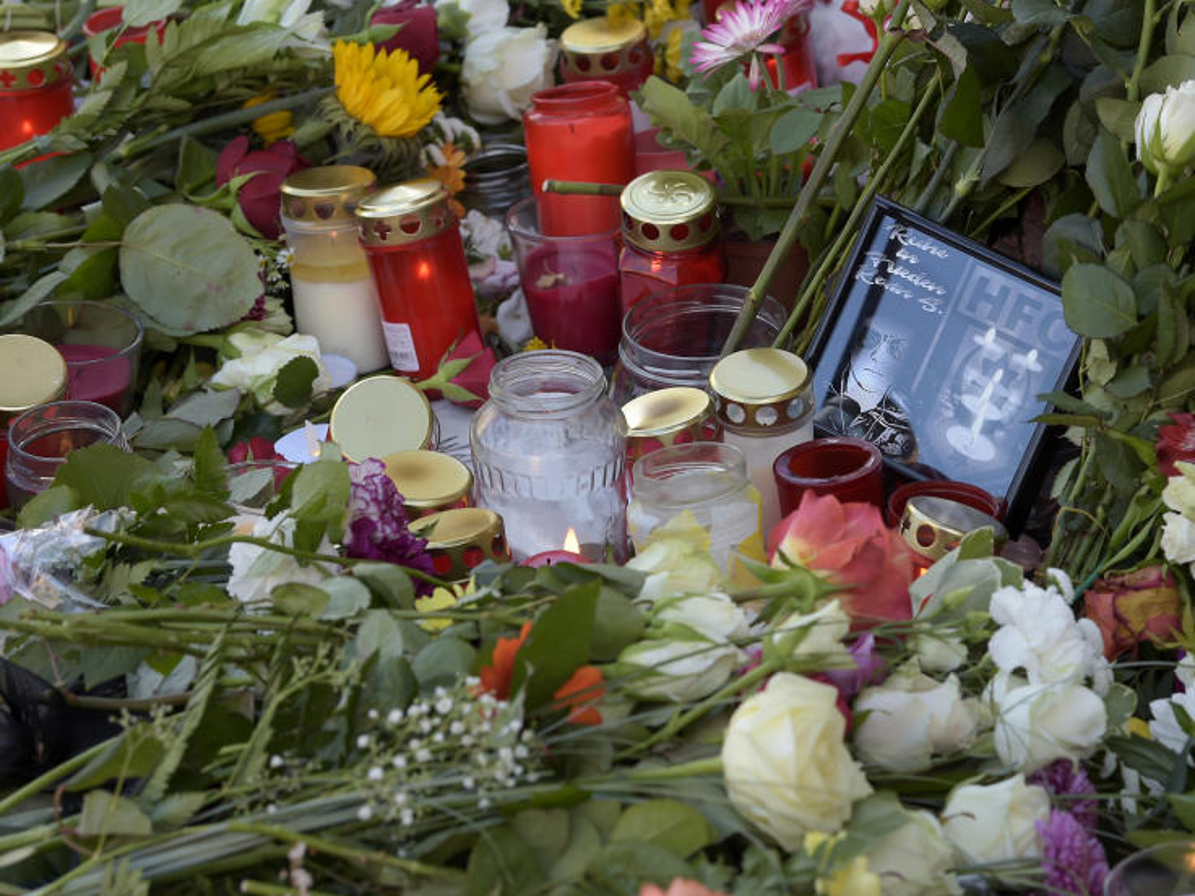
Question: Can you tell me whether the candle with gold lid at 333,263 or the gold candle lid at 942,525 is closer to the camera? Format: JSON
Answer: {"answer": "gold candle lid"}

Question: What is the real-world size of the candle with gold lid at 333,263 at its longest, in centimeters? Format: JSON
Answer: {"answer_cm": 13.1}

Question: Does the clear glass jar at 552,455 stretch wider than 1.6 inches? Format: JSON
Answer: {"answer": true}

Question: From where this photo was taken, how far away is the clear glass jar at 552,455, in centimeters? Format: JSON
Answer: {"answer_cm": 122.2}

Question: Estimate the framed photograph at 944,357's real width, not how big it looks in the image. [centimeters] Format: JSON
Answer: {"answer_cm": 15.6}

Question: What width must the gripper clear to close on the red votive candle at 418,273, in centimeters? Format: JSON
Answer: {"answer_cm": 5.8}

